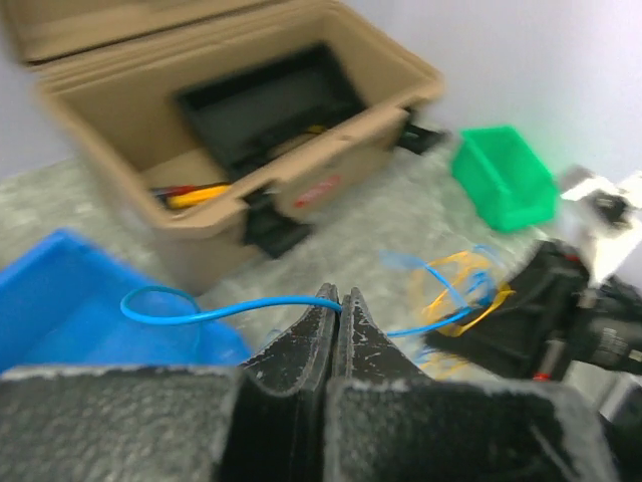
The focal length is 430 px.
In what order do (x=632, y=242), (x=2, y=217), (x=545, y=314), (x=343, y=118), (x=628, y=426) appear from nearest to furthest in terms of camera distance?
(x=632, y=242), (x=545, y=314), (x=628, y=426), (x=2, y=217), (x=343, y=118)

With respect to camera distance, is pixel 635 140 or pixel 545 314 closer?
pixel 545 314

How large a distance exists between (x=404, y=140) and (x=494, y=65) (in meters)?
0.289

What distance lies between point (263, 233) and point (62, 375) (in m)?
0.415

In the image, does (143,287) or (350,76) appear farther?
(350,76)

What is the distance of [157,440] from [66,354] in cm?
52.2

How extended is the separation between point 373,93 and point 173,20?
30.5 cm

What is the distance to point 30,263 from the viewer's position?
41.3 centimetres

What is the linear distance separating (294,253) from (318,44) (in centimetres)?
33.9

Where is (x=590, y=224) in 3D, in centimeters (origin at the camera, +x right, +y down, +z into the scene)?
(17.7, -1.1, 26.8)

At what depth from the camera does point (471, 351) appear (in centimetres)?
32.4

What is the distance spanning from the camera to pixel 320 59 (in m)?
0.704

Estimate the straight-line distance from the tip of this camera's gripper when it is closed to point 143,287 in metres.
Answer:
0.323

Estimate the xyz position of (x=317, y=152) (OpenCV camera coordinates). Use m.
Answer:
(-0.002, -0.096, 0.471)

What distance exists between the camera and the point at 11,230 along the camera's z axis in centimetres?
55.3

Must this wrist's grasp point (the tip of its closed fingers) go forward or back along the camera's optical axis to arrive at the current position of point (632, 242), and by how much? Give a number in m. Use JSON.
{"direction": "forward", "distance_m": 0.109}

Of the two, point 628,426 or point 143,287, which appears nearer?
point 143,287

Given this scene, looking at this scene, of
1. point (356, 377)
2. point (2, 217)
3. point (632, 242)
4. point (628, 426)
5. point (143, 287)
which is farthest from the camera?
point (2, 217)

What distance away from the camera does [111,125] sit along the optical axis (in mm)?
534

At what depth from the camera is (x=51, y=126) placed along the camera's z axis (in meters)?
0.581

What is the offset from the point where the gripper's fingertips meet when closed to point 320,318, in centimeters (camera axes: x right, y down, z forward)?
(-0.8, 0.1, -3.9)

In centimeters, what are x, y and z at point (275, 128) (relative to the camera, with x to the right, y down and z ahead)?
(-6.2, -16.0, 62.2)

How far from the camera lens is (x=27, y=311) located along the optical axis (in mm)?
438

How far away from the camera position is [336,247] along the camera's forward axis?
0.619 m

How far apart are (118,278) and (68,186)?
0.810ft

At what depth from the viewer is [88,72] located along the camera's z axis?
482 millimetres

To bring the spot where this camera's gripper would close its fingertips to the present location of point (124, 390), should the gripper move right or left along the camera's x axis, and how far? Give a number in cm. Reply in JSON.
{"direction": "left", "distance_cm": 2.3}
